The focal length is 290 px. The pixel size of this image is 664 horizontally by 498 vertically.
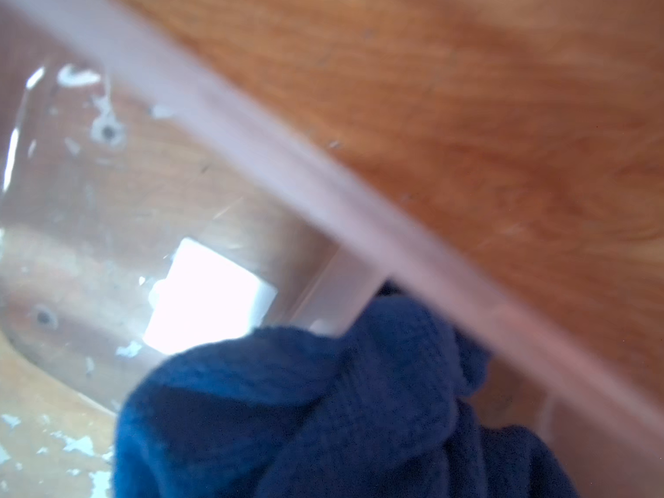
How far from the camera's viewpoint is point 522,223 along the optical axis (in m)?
0.088

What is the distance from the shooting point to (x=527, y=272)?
9.2cm

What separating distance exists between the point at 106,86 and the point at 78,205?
3.9cm

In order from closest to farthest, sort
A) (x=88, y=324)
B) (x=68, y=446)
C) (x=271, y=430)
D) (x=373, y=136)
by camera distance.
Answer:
(x=271, y=430), (x=373, y=136), (x=88, y=324), (x=68, y=446)

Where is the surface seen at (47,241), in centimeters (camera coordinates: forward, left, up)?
(9.9, 10.2, 0.3)

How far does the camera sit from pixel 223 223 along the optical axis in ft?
0.305

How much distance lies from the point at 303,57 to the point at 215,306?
0.260 ft

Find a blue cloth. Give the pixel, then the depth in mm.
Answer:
(336, 413), 57 mm

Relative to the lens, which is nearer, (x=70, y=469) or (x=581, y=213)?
(x=581, y=213)

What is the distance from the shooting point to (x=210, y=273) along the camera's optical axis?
0.324 ft

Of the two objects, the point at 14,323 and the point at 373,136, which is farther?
the point at 14,323

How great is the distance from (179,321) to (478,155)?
11.0 centimetres

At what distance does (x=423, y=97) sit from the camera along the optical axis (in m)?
0.079

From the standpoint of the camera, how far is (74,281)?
0.339 feet

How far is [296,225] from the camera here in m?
0.092

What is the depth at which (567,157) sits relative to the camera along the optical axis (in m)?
0.082

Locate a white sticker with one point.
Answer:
[208,296]

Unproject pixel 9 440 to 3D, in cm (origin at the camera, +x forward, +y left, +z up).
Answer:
(13.1, 15.1, -8.4)

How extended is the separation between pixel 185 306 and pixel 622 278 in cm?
13.8
